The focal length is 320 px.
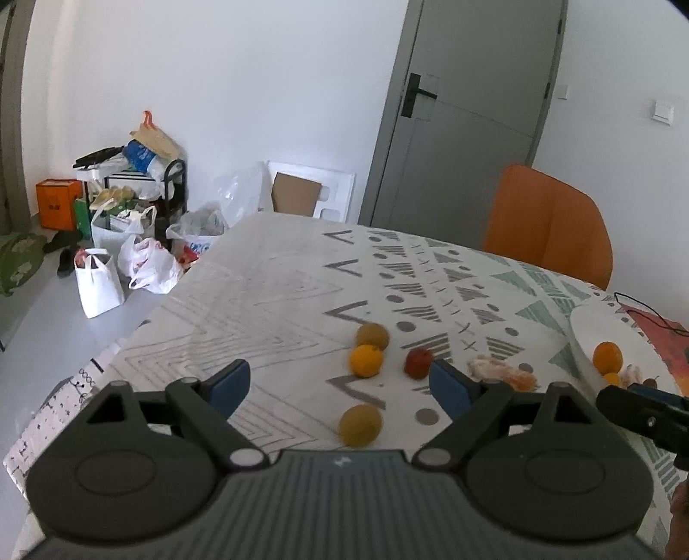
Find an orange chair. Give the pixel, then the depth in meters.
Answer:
(547, 224), 0.740 meters

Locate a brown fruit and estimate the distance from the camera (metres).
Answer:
[373, 336], 0.254 metres

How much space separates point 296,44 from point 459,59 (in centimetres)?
81.9

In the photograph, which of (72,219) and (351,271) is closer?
(351,271)

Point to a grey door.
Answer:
(465, 112)

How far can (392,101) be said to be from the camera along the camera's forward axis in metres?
1.381

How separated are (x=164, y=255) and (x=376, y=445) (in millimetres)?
1354

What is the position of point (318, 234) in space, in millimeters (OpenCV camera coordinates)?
(-33, -74, 436)

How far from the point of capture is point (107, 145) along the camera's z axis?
1441 mm

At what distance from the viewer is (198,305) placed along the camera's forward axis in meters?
0.268

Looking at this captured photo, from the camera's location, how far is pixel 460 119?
1418 millimetres

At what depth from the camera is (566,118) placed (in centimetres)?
117.6

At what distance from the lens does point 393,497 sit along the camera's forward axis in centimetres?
4.8

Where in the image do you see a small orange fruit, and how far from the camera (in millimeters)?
(365, 361), 234 millimeters

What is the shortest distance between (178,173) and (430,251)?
1554 millimetres

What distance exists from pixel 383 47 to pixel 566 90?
0.993 metres

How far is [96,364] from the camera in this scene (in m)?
0.443

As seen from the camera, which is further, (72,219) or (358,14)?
(72,219)

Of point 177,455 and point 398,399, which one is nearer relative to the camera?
point 177,455

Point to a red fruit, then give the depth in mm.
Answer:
(419, 363), 245 mm

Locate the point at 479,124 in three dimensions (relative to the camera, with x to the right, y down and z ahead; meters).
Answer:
(0.727, -0.866, 1.423)

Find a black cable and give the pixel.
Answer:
(660, 321)

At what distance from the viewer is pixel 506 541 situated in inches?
1.33
